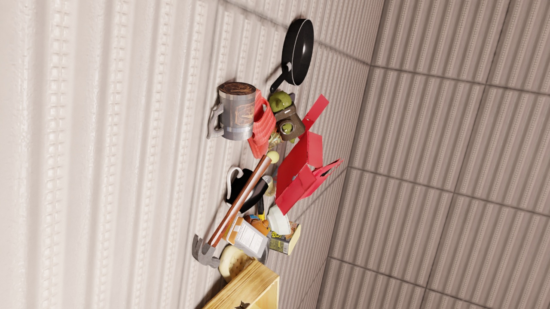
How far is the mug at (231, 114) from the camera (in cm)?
85.4
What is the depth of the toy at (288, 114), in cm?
114.3
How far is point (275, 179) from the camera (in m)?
1.30
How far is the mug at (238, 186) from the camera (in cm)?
101.7
